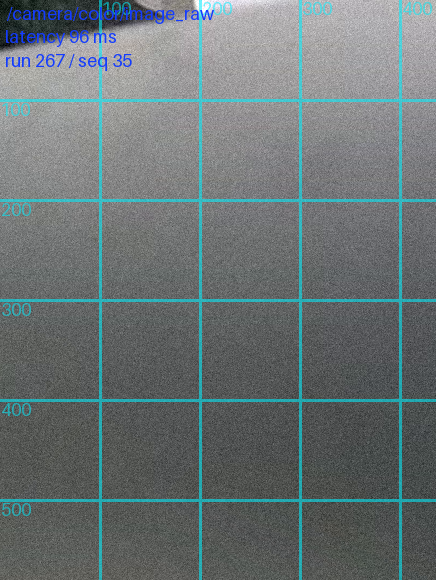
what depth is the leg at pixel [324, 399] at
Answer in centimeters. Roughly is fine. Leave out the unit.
4
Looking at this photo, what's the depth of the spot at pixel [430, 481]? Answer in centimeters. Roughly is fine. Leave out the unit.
4
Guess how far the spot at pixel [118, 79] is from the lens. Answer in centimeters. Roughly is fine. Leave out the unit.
5
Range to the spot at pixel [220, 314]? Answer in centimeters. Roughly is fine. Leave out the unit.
4
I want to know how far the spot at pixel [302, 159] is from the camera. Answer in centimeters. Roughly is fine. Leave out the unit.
4
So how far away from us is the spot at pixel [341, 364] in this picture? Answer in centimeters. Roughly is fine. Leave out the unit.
4
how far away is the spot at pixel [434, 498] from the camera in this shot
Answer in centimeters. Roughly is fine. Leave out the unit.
4
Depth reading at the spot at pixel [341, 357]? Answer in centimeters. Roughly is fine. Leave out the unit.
4
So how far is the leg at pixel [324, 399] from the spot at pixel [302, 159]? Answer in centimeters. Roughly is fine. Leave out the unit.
1
